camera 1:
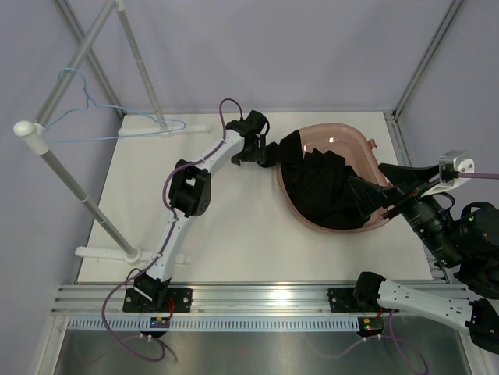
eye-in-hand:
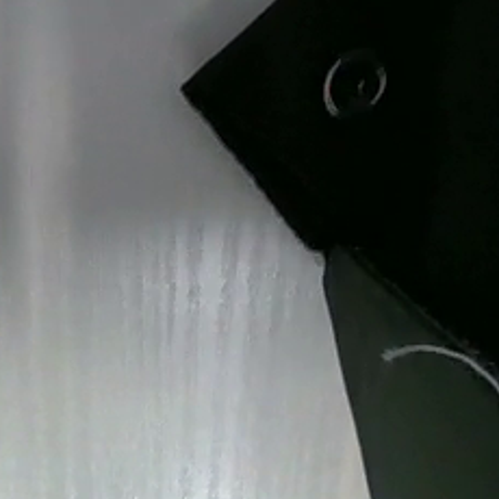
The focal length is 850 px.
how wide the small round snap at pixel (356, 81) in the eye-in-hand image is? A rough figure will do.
10 millimeters
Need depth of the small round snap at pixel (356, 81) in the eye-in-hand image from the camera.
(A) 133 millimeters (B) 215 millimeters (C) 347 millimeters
(A) 133 millimeters
